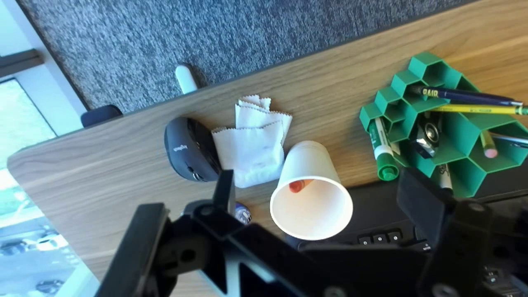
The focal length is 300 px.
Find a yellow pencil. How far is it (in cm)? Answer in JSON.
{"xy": [474, 108], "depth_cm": 27.7}
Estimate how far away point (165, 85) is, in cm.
120.2
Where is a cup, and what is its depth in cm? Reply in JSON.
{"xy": [307, 161], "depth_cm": 34.7}
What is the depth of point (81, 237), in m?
0.553
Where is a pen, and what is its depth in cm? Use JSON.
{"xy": [375, 138], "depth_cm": 32.5}
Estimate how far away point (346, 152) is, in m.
0.407
